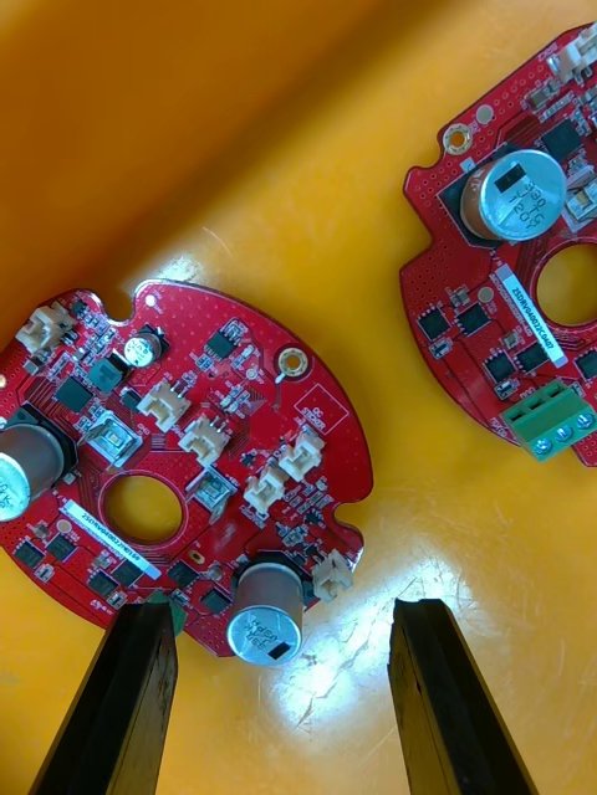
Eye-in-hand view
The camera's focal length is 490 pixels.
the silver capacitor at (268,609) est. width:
15 millimeters.
